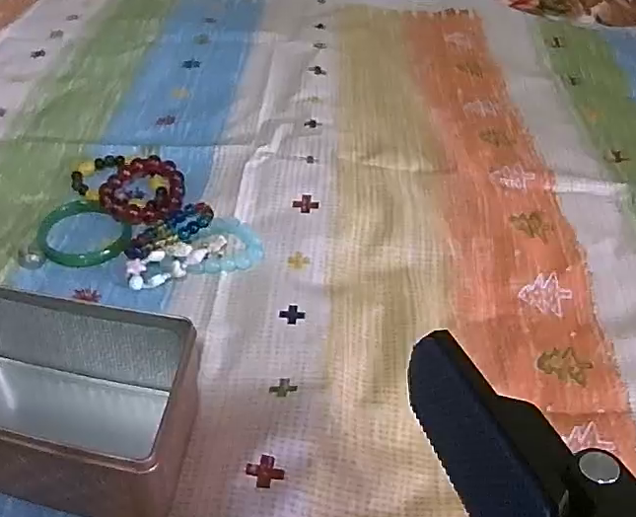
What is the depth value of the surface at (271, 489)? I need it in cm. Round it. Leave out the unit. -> 30
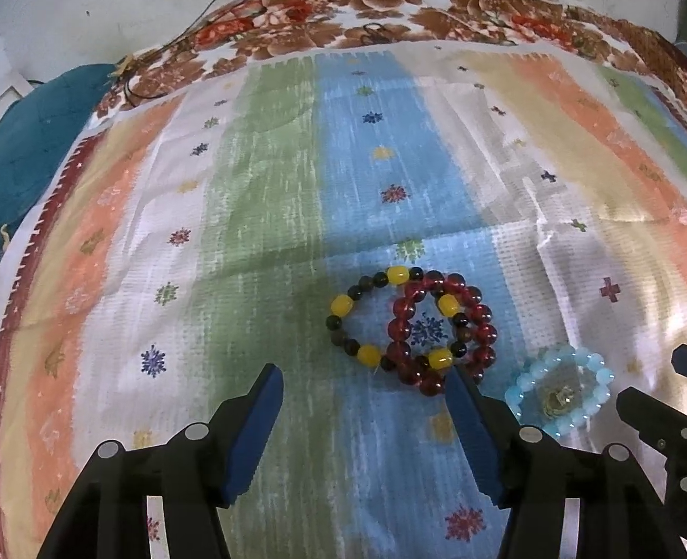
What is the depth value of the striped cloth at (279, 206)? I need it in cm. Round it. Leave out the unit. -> 26
